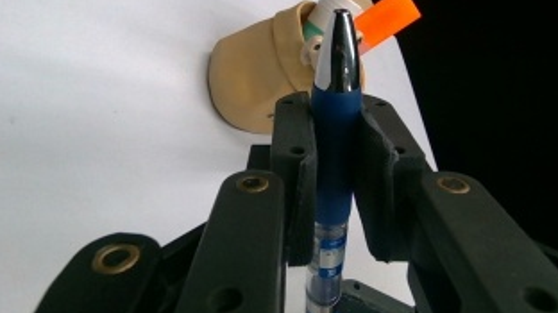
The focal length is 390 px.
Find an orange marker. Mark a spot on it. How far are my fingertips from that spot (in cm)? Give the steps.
Where the fingertips would meet: at (338, 130), depth: about 11.2 cm
Orange marker: at (392, 13), depth: about 25.4 cm
Forward = object depth - fingertip depth = 25.4 - 11.2 = 14.2 cm
Right of the fingertips: about 4.8 cm
Down from the fingertips: about -7.4 cm
Total distance = sqrt(forward^2 + right^2 + down^2) = sqrt(14.2^2 + 4.8^2 + (-7.4)^2) = 16.7 cm
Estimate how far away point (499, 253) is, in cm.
5.7
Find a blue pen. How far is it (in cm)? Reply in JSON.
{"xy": [337, 92], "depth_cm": 9.6}
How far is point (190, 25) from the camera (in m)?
0.269
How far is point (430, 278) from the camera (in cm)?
7.2
